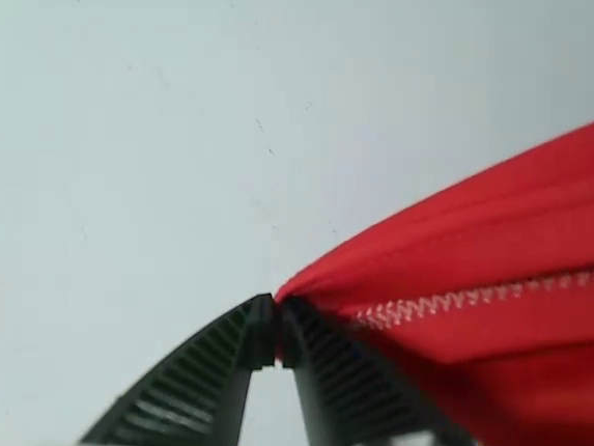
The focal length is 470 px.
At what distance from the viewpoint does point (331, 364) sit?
0.101m

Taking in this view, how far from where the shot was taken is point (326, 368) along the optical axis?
0.100 m

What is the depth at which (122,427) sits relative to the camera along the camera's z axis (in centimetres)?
8.3

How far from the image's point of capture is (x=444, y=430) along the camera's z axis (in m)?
0.080

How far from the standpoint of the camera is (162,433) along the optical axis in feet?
0.271

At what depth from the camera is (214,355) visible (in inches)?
4.08

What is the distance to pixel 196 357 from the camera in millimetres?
103

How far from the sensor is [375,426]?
0.272 ft
